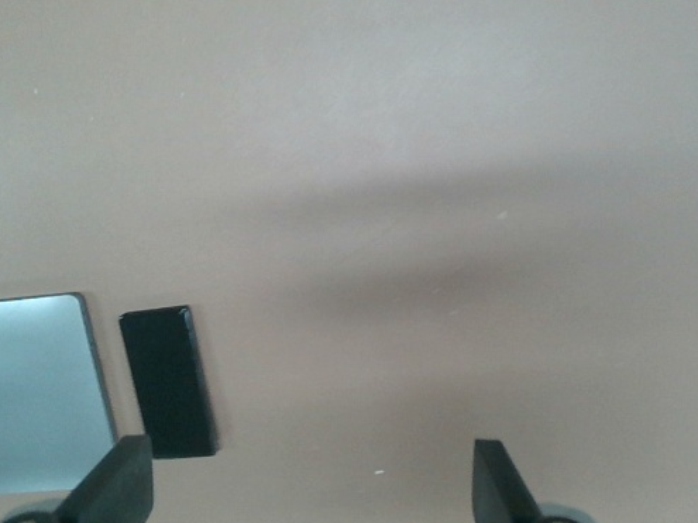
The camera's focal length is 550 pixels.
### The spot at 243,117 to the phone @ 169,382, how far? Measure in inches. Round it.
11 inches

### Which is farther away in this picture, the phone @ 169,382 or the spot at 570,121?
the phone @ 169,382

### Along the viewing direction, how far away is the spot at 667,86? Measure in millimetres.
450 millimetres

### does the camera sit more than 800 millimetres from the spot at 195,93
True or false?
false

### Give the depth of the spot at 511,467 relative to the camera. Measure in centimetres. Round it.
13 centimetres

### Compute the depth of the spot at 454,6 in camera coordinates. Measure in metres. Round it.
0.45 metres

